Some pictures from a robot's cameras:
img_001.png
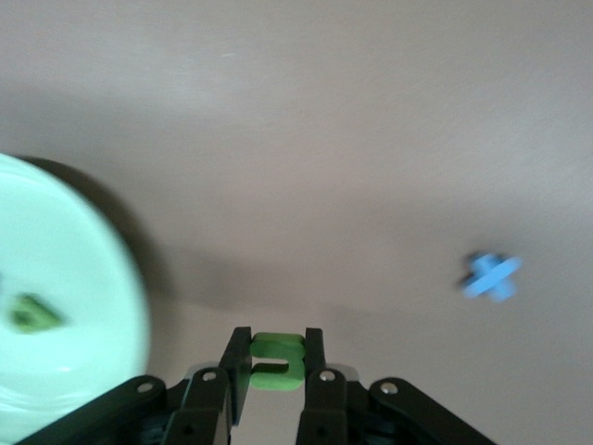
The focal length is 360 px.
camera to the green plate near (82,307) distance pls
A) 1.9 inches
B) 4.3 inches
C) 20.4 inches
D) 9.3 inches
D
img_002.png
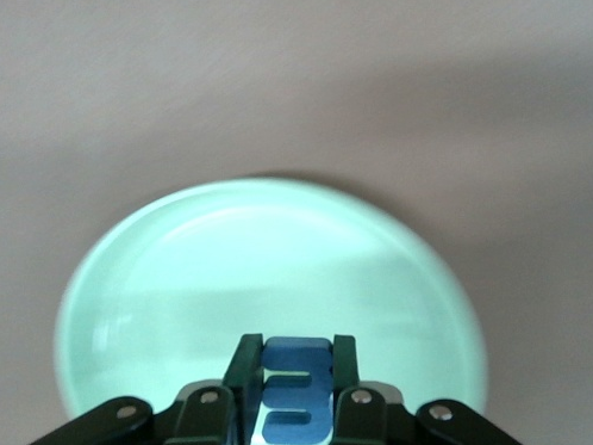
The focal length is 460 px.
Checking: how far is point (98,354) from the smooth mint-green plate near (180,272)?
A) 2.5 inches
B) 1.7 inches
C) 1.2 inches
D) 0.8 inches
A
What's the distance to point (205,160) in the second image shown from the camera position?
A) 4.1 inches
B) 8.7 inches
B
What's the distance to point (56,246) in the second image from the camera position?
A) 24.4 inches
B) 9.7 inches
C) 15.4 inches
B
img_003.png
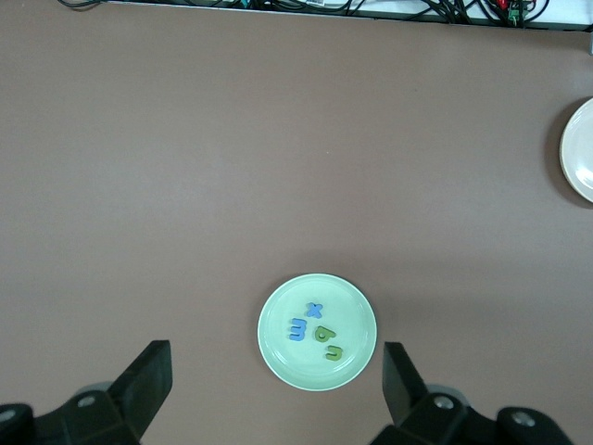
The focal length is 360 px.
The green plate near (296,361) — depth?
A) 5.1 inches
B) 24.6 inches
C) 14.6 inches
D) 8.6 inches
B
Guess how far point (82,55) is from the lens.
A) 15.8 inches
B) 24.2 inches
B
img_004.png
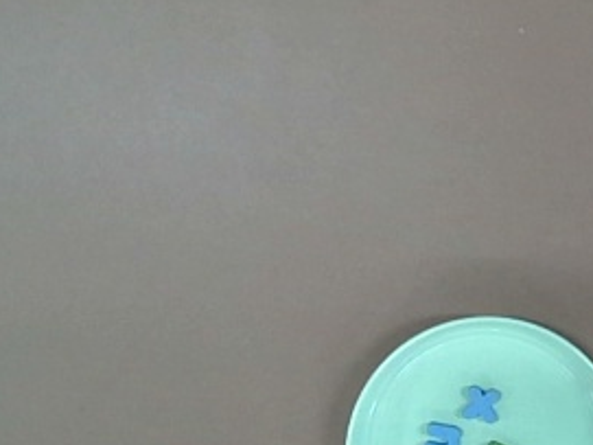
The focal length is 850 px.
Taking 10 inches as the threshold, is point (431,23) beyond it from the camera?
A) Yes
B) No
A
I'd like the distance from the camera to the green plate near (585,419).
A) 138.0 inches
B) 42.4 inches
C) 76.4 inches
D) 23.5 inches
D
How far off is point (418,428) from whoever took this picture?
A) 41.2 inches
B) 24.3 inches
B
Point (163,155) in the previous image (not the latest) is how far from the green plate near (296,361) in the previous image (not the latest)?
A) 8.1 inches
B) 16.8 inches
B
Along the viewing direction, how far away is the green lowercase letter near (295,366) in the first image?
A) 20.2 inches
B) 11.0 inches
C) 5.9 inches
C
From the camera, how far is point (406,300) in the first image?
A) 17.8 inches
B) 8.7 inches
B
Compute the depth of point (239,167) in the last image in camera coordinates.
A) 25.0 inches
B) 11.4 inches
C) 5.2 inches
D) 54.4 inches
A
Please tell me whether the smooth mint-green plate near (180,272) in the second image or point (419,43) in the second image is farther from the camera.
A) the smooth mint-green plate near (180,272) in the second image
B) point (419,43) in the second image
A
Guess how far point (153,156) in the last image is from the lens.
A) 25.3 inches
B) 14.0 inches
A
